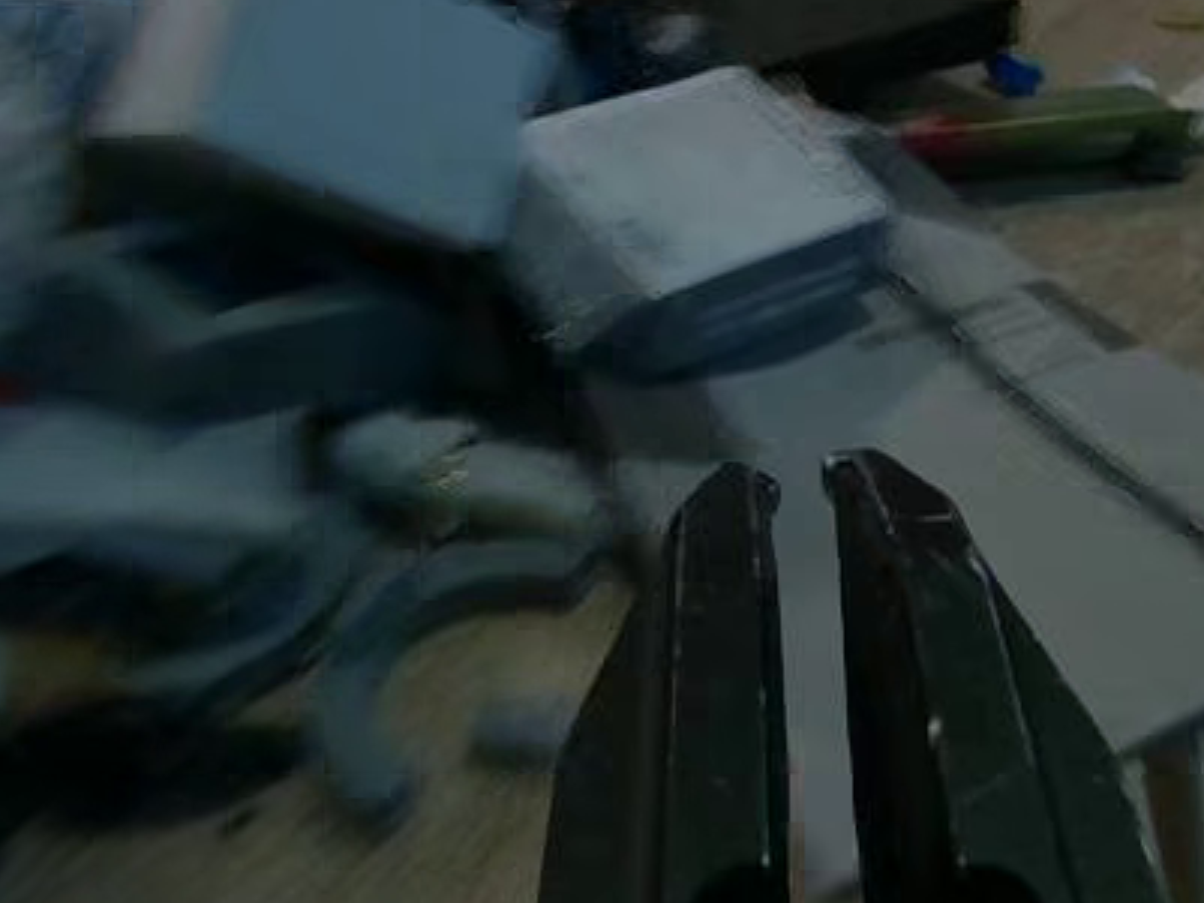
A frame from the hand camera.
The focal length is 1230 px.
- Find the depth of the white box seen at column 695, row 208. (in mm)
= 277
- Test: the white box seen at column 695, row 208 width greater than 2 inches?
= Yes
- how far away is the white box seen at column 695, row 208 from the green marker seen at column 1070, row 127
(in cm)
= 16.3
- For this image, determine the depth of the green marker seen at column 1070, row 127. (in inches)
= 15.2
